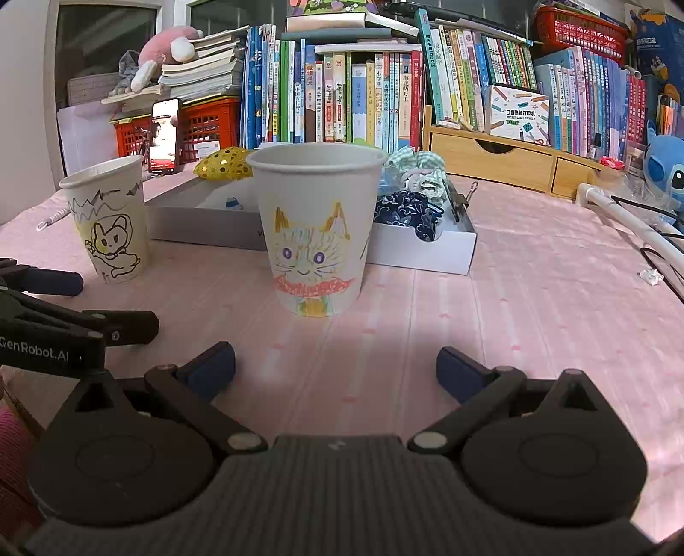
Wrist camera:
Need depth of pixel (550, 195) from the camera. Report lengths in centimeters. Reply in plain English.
48.1 cm or so.
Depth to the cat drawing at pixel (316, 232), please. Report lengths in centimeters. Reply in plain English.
Its depth is about 15.3 cm.
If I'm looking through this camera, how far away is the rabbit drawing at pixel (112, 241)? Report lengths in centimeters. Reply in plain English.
Roughly 19.4 cm.
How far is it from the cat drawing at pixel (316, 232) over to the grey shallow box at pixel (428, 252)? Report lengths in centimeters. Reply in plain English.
About 10.4 cm apart.
